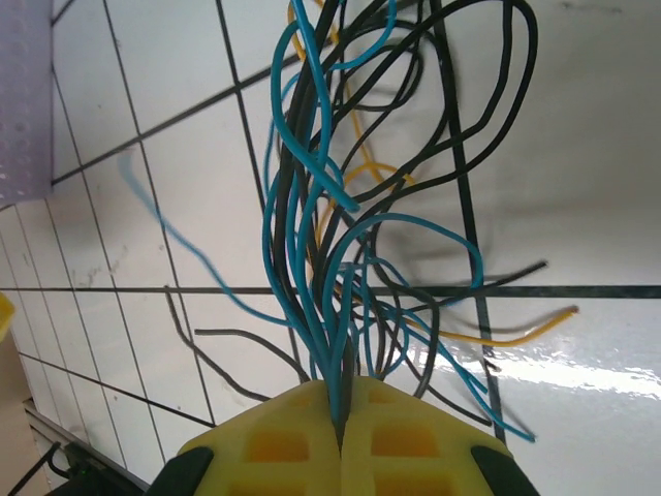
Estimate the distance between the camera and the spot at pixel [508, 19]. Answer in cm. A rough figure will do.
12 centimetres

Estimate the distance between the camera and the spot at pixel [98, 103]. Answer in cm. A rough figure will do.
28 centimetres

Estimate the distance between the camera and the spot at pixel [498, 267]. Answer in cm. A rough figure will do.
14 centimetres

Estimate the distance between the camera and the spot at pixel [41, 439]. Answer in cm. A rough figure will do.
65 centimetres

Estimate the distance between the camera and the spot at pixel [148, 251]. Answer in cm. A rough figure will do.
28 centimetres

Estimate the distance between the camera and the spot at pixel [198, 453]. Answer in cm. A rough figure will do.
6 centimetres

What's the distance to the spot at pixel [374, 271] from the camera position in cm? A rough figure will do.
17 centimetres

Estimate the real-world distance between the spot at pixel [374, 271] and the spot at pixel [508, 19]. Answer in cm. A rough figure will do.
10 centimetres

